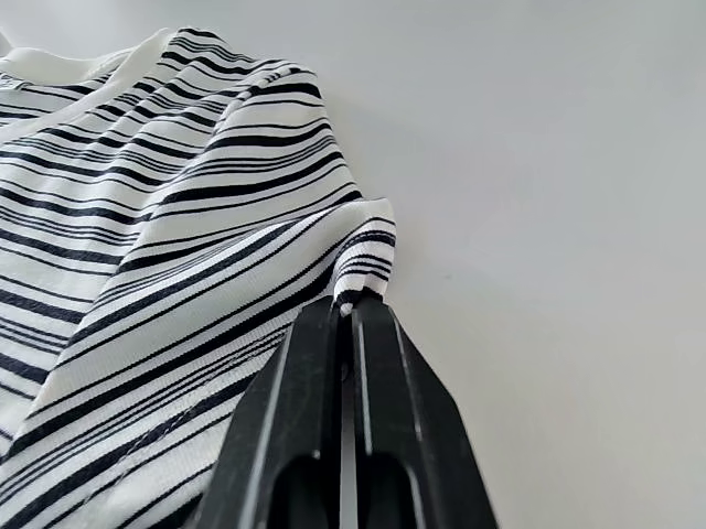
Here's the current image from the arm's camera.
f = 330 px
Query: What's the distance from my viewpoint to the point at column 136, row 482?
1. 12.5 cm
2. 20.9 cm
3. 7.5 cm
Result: 3
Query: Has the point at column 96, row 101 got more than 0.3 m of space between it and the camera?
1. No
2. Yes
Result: 1
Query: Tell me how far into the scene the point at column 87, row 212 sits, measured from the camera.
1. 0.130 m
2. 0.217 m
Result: 1
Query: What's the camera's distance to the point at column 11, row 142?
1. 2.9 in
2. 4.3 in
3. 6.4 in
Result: 3
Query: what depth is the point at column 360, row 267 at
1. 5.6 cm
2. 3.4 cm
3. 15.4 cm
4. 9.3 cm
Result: 4
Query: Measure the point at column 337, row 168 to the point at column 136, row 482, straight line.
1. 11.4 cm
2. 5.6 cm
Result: 1
